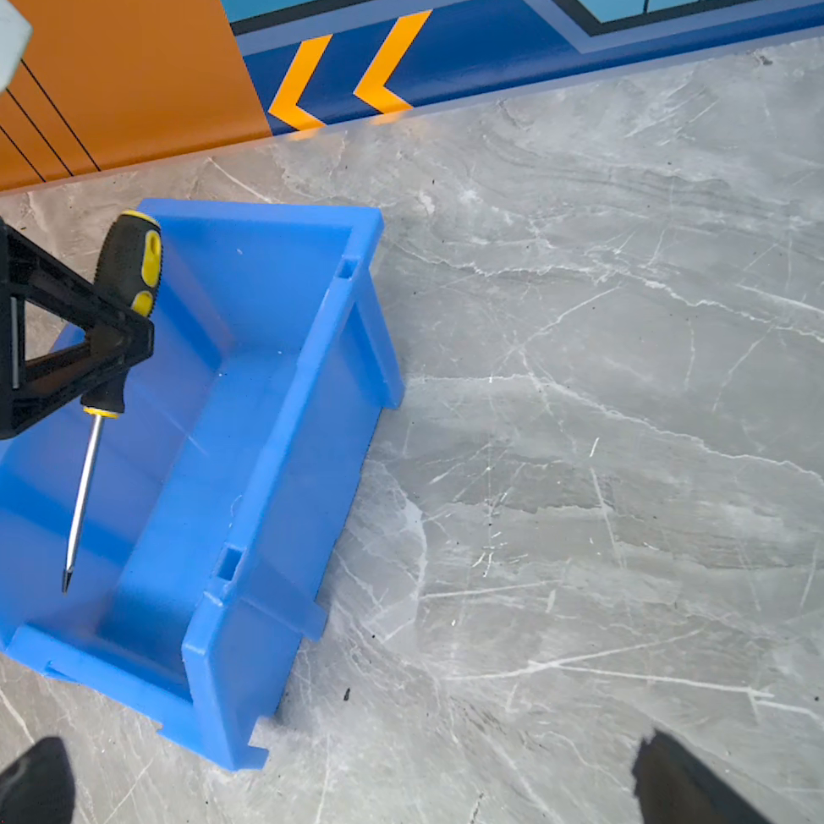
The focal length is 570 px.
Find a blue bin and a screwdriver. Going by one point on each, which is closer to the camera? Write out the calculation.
Blue bin: pixel (233, 450), depth ≈ 37.4 cm
Screwdriver: pixel (132, 249), depth ≈ 24.7 cm
Depths: 24.7 < 37.4
Answer: screwdriver
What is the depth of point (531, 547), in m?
0.30
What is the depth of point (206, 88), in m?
0.53
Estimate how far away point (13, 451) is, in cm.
27.7
